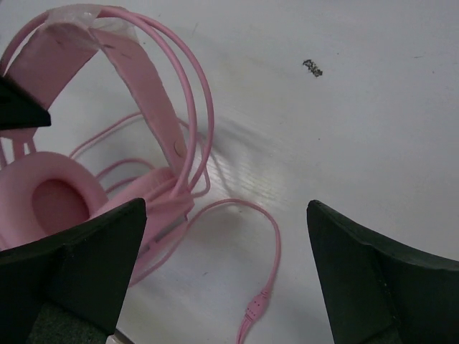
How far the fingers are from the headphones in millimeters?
169 millimetres
